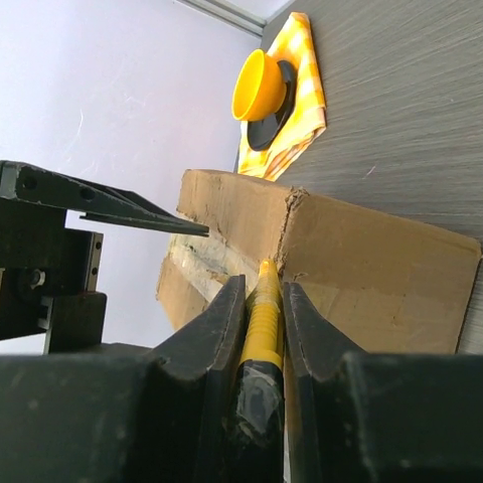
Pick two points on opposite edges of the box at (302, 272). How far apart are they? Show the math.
Physical span: about 28.0 cm
Edges: (170, 244), (465, 308)
Span in pixels = sqrt((465 - 170)^2 + (308 - 244)^2) = 302 px
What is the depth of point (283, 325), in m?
0.113
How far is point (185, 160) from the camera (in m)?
0.832
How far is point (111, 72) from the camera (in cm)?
74.8
